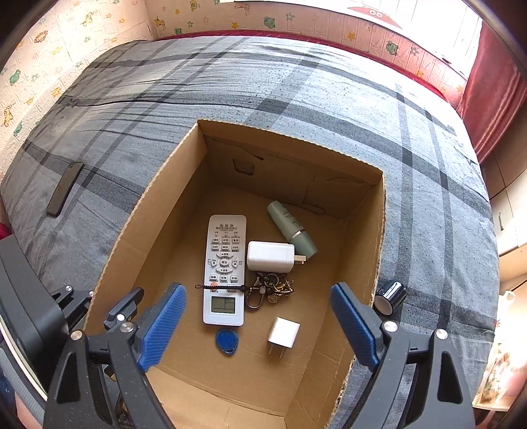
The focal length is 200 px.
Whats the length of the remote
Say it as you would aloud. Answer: thirteen centimetres
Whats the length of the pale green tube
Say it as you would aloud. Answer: nine centimetres
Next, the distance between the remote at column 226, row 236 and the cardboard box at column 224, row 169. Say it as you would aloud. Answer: nine centimetres
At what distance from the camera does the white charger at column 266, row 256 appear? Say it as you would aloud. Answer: twenty-one centimetres
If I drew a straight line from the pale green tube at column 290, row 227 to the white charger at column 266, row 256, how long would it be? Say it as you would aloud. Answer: six centimetres
